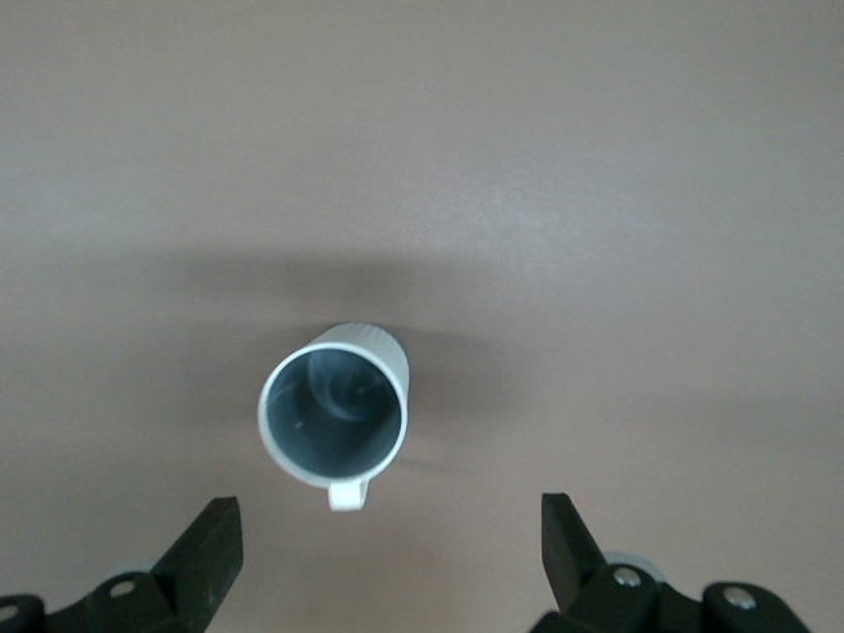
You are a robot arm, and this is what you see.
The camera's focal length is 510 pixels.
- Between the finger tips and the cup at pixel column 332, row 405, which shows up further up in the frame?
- The cup at pixel column 332, row 405.
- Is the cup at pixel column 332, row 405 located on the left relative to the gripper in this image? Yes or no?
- Yes
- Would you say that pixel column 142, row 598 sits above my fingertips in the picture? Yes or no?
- No.
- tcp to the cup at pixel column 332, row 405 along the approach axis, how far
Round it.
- Roughly 8 inches.
